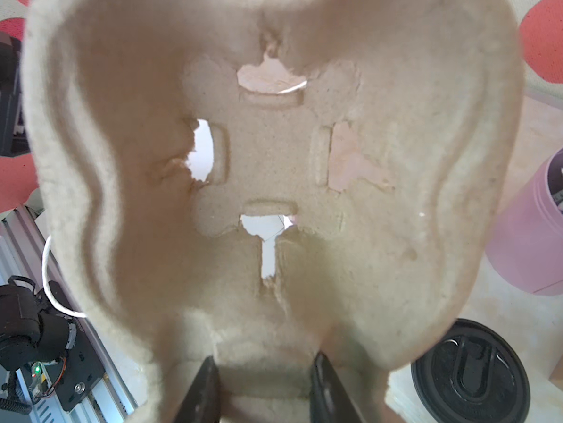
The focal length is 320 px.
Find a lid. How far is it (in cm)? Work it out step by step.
Pixel: (471, 382)
Opposite edges: (439, 422), (512, 350)
Size in the image = √((512 - 439)² + (422 - 350)²) = 103 px
True size ≈ 8.5 cm
Distance from the camera = focal length × true size / size in the image = 320 × 8.5 / 103 = 26.4 cm
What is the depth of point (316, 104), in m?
0.093
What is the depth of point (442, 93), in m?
0.070
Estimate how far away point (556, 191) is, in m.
0.306
